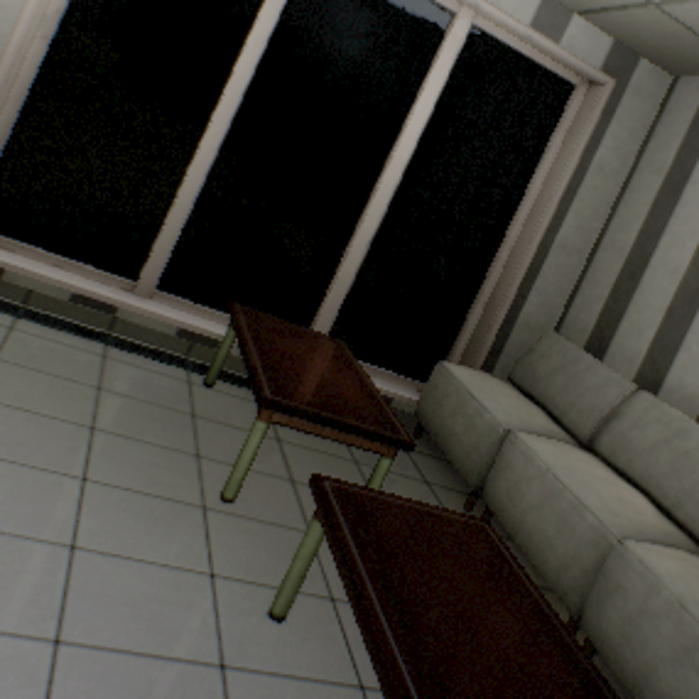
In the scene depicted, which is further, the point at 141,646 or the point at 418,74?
the point at 418,74

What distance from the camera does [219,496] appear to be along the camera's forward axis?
12.5 feet

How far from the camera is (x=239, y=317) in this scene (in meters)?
4.75

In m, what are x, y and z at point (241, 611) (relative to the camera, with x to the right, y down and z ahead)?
(-0.35, 0.91, 3.06)

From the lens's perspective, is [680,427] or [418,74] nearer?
[680,427]

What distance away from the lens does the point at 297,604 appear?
3.24 metres

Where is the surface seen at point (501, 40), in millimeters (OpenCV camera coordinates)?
(1117, -2256, 5365)

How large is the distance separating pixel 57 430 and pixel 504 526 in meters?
2.34

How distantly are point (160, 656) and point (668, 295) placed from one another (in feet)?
12.2

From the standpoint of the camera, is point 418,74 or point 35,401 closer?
point 35,401

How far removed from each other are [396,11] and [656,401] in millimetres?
3133

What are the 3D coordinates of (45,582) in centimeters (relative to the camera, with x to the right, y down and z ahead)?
(-93, 71, 282)

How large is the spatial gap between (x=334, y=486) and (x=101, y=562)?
0.83 meters

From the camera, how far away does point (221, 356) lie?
506cm

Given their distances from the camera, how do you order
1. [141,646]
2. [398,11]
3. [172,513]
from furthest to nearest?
[398,11]
[172,513]
[141,646]

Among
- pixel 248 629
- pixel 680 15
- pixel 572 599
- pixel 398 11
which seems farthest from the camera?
pixel 398 11

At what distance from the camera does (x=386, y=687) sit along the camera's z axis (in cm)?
206

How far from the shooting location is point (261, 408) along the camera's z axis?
371cm

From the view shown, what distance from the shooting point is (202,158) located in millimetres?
5208

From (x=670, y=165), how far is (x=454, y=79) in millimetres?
1698

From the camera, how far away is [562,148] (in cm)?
569

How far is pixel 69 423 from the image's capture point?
12.9 ft

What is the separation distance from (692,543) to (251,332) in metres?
2.60
